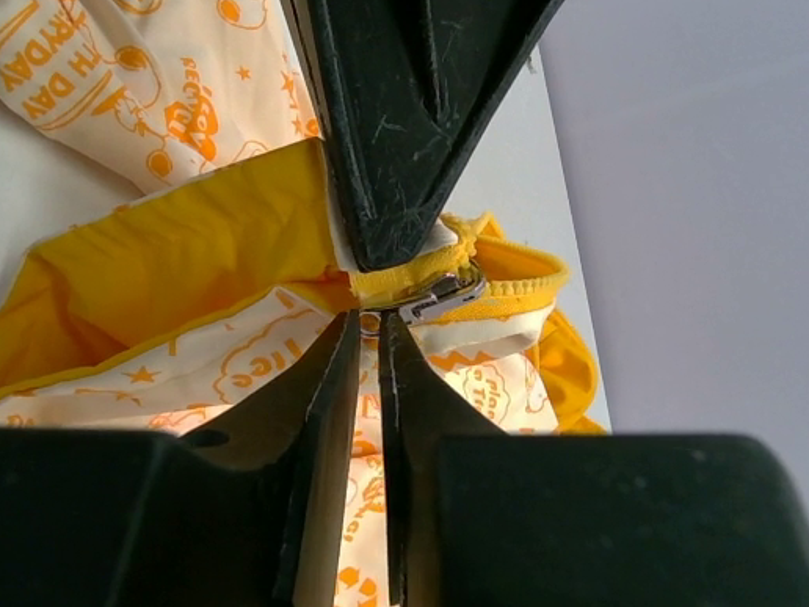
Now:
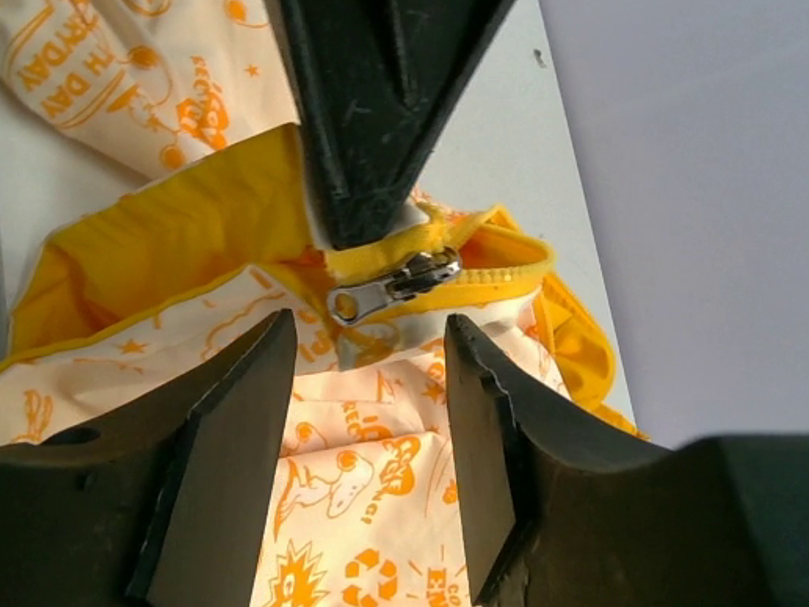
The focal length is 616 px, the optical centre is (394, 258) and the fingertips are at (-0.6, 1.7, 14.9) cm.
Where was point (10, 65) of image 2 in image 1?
out of view
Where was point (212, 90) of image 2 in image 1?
[202, 93]
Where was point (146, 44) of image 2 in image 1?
[135, 44]
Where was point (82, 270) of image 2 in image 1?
[67, 283]
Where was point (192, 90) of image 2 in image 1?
[181, 93]
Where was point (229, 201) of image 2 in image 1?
[243, 217]
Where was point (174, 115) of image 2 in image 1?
[162, 118]
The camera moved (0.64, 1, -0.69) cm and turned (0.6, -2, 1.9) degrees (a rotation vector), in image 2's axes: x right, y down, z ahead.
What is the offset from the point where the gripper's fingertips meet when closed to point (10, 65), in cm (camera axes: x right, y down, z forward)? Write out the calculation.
Same point in image 1: out of view, so can't triangulate
Depth ≈ 23.2 cm
Right of the camera ≈ -14.7 cm
Down from the camera ≈ -7.4 cm
From the fingertips = (right, down, depth) − fingertips = (-14.7, -7.4, 23.2) − (-0.6, 1.7, 14.9) = (-14.1, -9.1, 8.3) cm
Between the fingers? no
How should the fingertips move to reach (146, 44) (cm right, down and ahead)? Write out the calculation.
Same point in image 1: (135, 44)
Lens distortion: small
Without the rotation = (135, 44) rotated by (-0.6, 2, -1.9) degrees = (154, 62)
Disparity in y = 62 − 44 = 18 px
Pixels from centre = 62 − 258 = -196 px
Depth = (focal length × move down − pixels from centre × move ahead) ÷ disparity = (616 × 1 − (-196) × (-0.69)) ÷ 18 = (616 − 135.24) ÷ 18 = 480.76 ÷ 18 = 26.7 cm
Right of the camera = (x − centre x) × depth ÷ focal length = (146 − 394) × 26.7 ÷ 616 = -10.7 cm
Down from the camera = (y − centre y) × depth ÷ focal length = (44 − 258) × 26.7 ÷ 616 = -9.3 cm
From the fingertips = (right, down, depth) − fingertips = (-10.7, -9.3, 26.7) − (-0.6, 1.7, 14.9) = (-10.1, -11.0, 11.8) cm
Between the fingers? no
